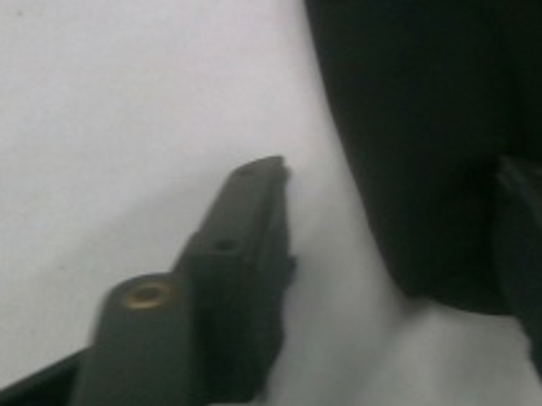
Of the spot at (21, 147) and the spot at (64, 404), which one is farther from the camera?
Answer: The spot at (21, 147)
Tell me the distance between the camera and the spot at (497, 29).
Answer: 0.116 metres
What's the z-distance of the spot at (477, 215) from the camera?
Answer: 0.095 metres
